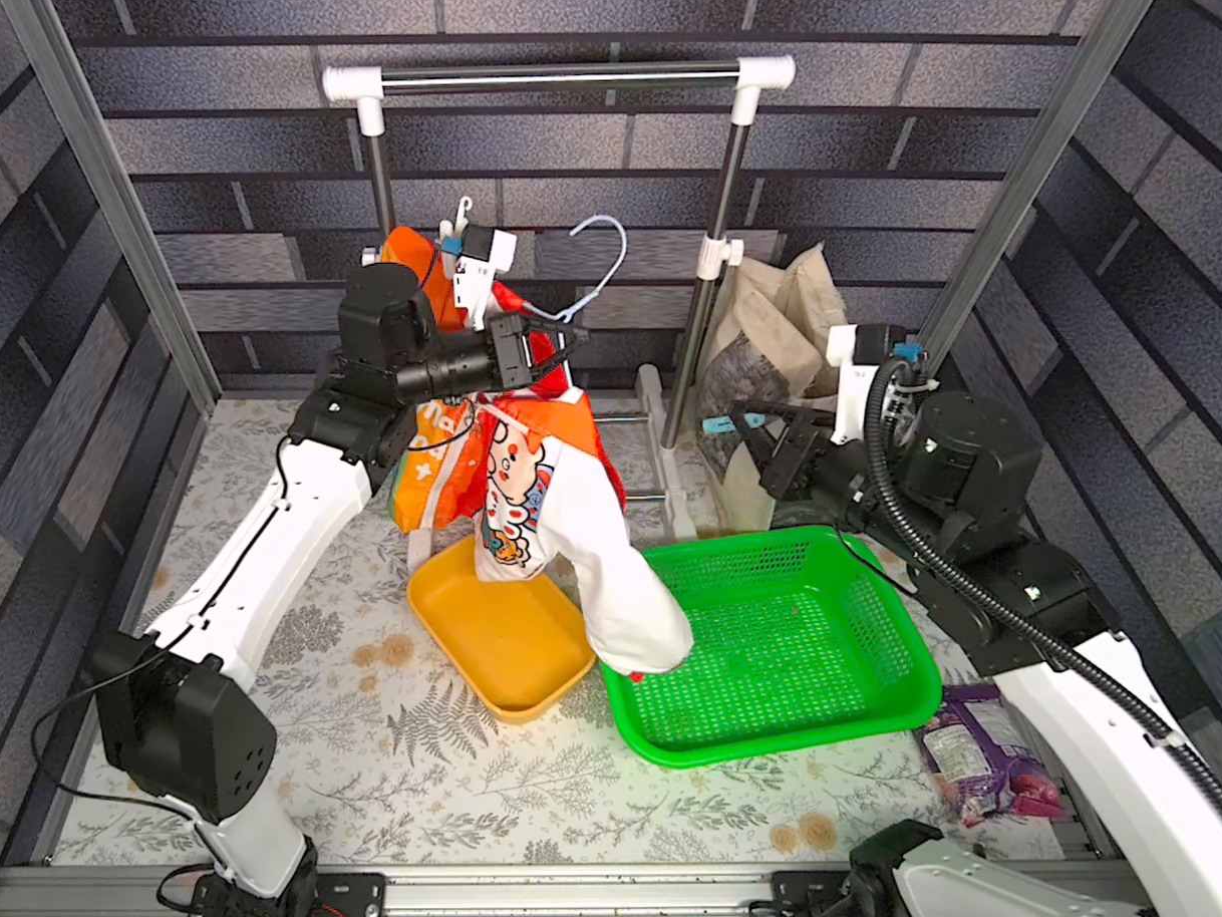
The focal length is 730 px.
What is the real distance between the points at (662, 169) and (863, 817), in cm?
83.0
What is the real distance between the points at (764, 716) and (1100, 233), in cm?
69.5
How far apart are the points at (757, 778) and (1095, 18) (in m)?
0.942
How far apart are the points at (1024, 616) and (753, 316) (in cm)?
61.2
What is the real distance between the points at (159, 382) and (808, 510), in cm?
97.7
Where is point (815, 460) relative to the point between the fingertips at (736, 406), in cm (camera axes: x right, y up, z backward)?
3.5, -4.7, 8.6
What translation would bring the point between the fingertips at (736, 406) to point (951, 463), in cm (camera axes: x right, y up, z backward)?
7.8, -4.9, 18.8
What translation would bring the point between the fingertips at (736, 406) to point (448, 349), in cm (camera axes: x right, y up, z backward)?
-25.2, 4.8, 1.8
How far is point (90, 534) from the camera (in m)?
0.940
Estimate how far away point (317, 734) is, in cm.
87.6
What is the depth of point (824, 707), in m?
0.896
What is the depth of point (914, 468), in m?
0.476
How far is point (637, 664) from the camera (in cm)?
79.9
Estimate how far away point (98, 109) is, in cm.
89.7
